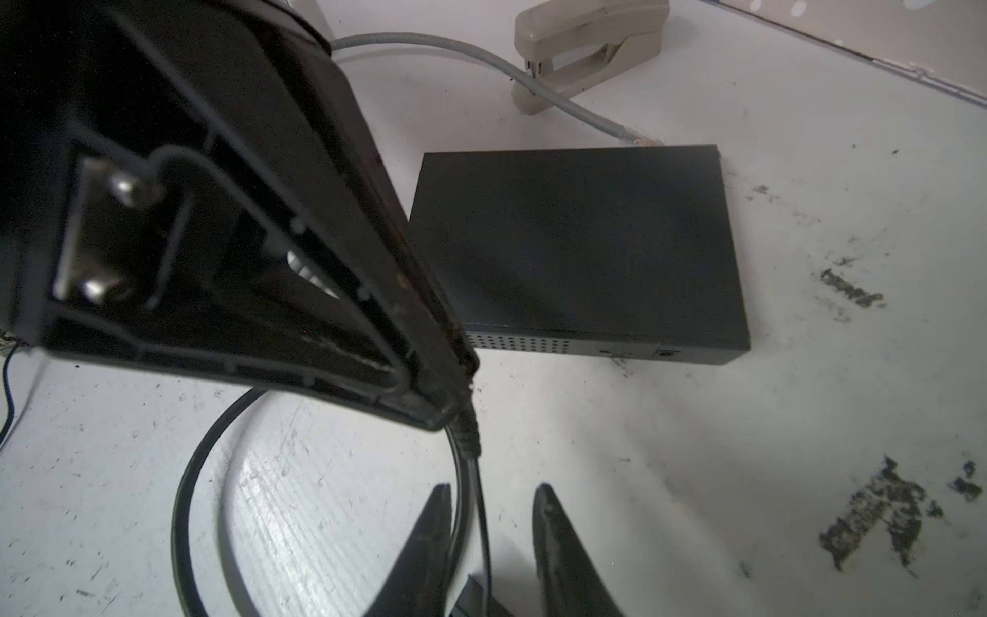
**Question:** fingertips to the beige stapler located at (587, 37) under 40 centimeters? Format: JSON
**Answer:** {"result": true}

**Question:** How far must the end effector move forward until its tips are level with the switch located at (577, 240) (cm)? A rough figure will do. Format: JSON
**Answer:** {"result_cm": 10}

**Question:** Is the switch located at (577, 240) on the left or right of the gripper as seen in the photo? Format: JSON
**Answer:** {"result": "right"}

